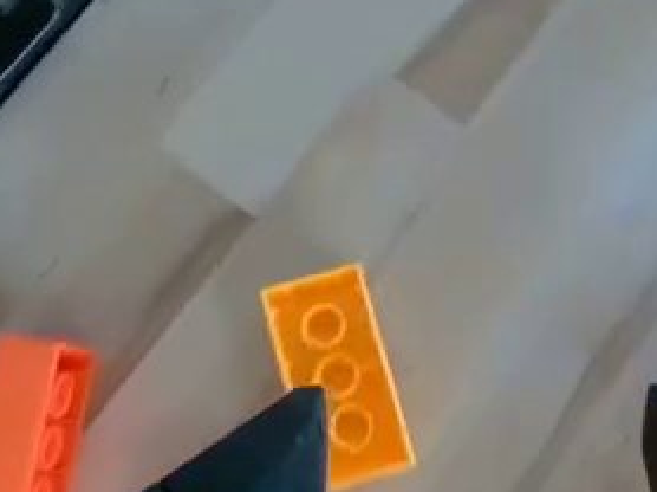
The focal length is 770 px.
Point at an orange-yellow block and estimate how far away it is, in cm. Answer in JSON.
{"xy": [320, 311], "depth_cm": 23.5}
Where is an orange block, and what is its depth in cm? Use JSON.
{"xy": [36, 389], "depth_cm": 21.6}
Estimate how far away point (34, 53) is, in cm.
25.1
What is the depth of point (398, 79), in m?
0.27
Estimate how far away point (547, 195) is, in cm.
26.6
